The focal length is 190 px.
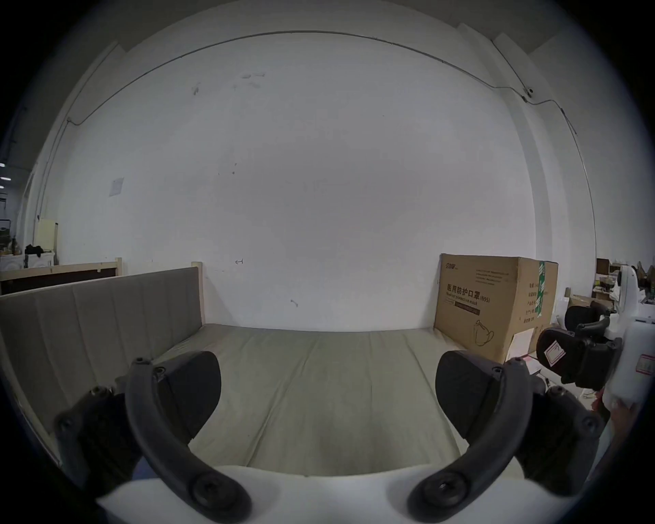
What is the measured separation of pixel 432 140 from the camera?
1.096 meters

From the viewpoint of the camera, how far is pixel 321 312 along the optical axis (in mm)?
1113

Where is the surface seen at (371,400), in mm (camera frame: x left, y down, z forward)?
(-137, 435, 503)

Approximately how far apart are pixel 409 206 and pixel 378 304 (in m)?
0.641

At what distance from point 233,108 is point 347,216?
3.837 ft

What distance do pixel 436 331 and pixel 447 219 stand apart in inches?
29.39

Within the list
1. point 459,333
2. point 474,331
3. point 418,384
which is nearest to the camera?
point 418,384

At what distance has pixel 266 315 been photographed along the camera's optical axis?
1.092 metres

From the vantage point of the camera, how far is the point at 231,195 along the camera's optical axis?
3.423ft

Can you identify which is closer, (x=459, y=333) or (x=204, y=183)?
(x=459, y=333)

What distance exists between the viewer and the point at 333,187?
42.59 inches

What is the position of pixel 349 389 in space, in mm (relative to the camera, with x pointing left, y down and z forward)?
(-75, 431, 567)

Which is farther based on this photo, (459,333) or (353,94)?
(353,94)

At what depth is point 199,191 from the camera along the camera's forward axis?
3.365ft

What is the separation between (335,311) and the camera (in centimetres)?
111.8

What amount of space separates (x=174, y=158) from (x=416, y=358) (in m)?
1.967

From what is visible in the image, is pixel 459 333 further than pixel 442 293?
No

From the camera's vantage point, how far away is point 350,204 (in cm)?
109.4

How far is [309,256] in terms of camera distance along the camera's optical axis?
109.4 centimetres

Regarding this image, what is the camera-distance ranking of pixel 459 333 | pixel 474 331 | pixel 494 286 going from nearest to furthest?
pixel 494 286 → pixel 474 331 → pixel 459 333

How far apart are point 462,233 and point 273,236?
49.53 inches

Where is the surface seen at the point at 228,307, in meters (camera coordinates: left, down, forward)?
(0.613, 0.272, 1.074)

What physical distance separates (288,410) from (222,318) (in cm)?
83.3
